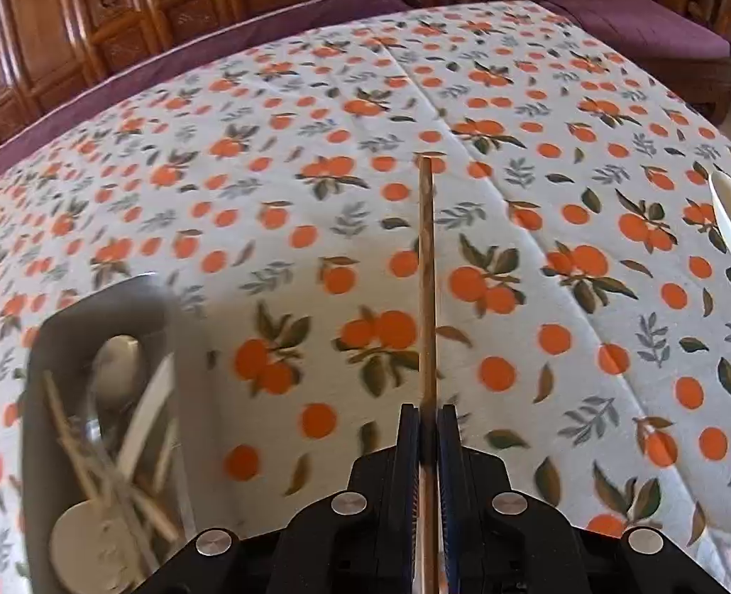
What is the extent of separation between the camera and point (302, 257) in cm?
29.8

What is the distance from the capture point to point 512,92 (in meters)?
0.391

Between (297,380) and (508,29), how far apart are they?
53.8cm

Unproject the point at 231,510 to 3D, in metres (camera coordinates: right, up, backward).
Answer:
(-0.074, -0.110, -0.203)

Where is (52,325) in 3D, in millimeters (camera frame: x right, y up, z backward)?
(-212, -17, -238)

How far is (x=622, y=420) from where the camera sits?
0.199 m

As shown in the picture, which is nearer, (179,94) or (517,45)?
(517,45)

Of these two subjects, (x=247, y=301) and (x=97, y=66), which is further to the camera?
(x=97, y=66)

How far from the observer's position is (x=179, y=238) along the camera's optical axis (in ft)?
1.096

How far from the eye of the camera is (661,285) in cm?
24.1

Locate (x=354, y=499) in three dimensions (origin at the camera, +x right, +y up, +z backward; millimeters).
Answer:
(-3, -40, -79)

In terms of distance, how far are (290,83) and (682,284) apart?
44.6 cm

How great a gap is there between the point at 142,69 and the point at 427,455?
121.4cm

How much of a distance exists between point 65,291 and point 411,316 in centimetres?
30.9

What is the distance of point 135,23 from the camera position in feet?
3.042

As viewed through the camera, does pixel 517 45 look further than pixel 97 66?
No

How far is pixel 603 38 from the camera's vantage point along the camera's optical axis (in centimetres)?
68.1

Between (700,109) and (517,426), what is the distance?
1.214m

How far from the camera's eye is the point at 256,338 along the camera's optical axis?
0.266 meters

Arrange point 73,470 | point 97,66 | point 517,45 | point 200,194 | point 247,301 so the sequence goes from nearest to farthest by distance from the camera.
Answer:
point 73,470 → point 247,301 → point 200,194 → point 517,45 → point 97,66

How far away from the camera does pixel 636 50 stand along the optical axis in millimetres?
689

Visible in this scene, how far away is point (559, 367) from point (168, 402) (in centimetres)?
22.6

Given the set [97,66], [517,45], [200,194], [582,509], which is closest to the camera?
[582,509]
